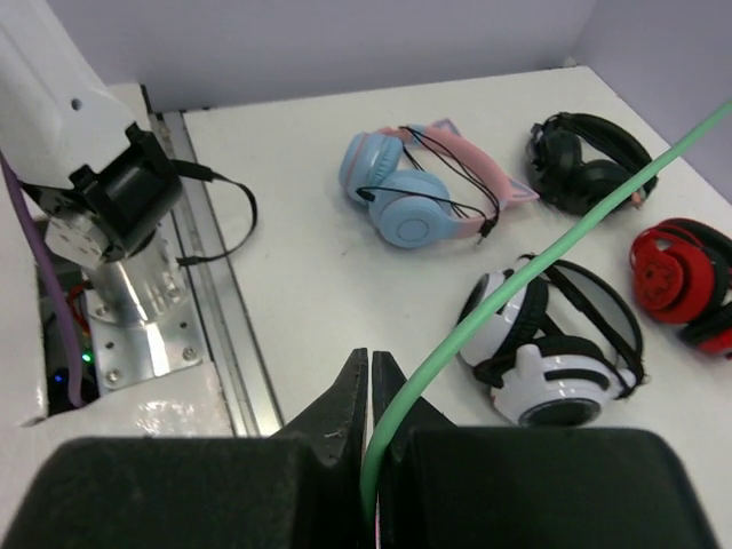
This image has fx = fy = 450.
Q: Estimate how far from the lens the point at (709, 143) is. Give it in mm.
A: About 658 mm from the camera.
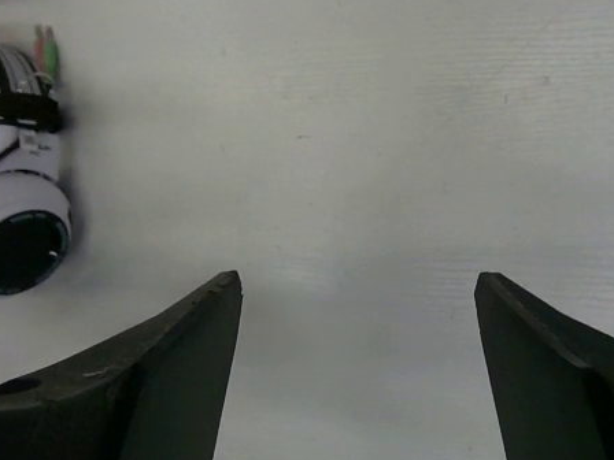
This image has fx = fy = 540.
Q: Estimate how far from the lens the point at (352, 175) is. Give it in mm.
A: About 338 mm from the camera.
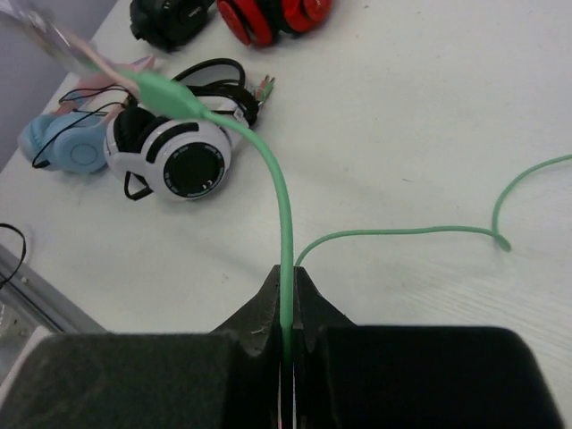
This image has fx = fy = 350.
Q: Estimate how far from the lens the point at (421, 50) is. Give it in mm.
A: About 377 mm from the camera.
